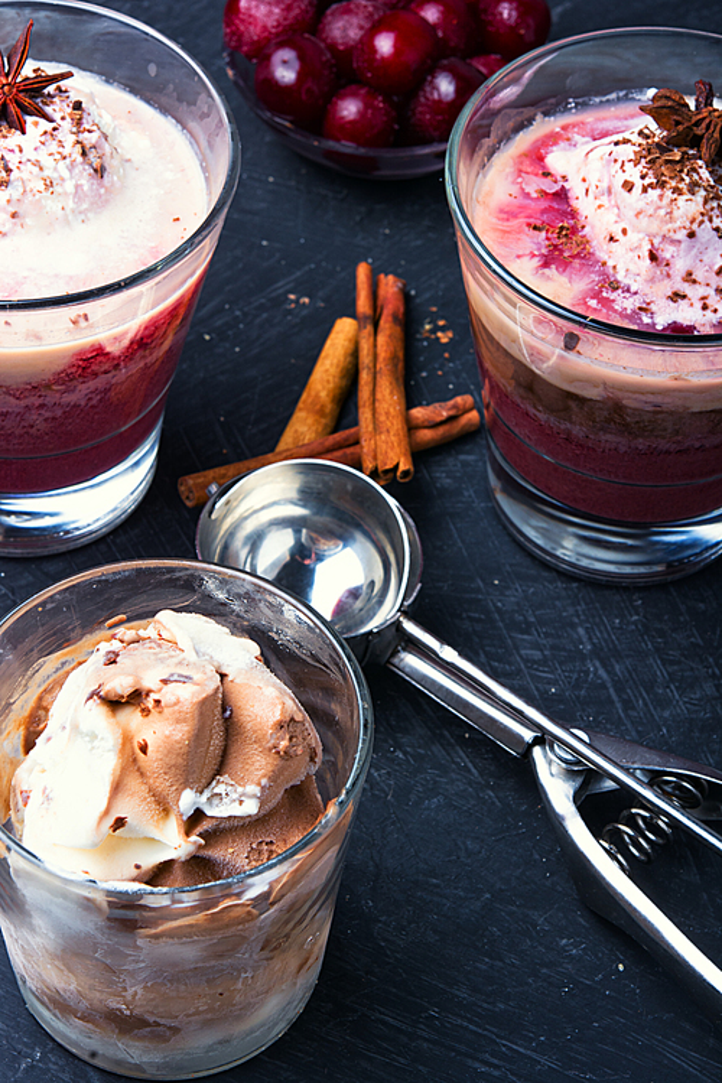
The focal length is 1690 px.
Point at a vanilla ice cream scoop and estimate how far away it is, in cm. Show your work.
Pixel: (159, 750)
Edge pixels: (20, 833), (277, 680)
Size in the image = sqrt((277 - 20)^2 + (833 - 680)^2) = 299 px
True size: about 6.1 cm
Distance = focal length * true size / size in the image = 1690 * 6.1 / 299 = 34.5 cm
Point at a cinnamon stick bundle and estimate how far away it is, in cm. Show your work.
Pixel: (345, 446)
Edge pixels: (178, 490), (475, 412)
Size in the image = sqrt((475 - 178)^2 + (490 - 412)^2) = 307 px
True size: about 8.3 cm
Distance = focal length * true size / size in the image = 1690 * 8.3 / 307 = 45.7 cm
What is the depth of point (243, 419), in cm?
46.4
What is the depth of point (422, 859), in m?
0.397
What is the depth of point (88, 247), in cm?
39.9
